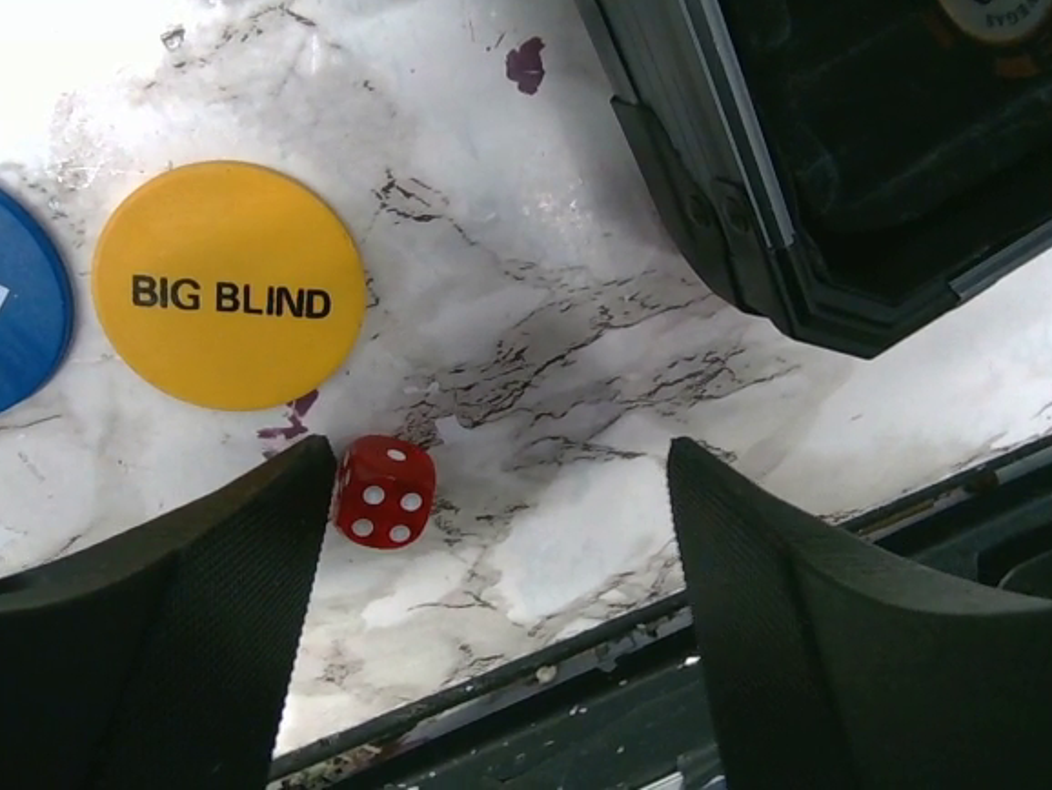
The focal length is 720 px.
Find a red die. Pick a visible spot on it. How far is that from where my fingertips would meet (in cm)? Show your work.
Where the fingertips would meet: at (497, 452), depth: about 14.9 cm
Red die: at (384, 490), depth: about 14.3 cm
Ahead = object depth - fingertip depth = 14.3 - 14.9 = -0.6 cm
Right of the fingertips: about -2.2 cm
Down from the fingertips: about 0.7 cm
Straight-line distance = sqrt(ahead^2 + right^2 + down^2) = sqrt((-0.6)^2 + (-2.2)^2 + 0.7^2) = 2.4 cm
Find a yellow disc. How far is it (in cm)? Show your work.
Location: (226, 281)
Edge pixels: (93, 285), (364, 285)
Size in pixels = 364 - 93 = 271 px
Physical size: about 4.7 cm
Distance = focal length * physical size / size in pixels = 720 * 4.7 / 271 = 12.5 cm
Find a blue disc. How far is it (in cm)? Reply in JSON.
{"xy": [8, 312], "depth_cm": 12.4}
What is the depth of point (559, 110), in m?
0.137
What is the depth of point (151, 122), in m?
0.121
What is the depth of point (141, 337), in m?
0.131
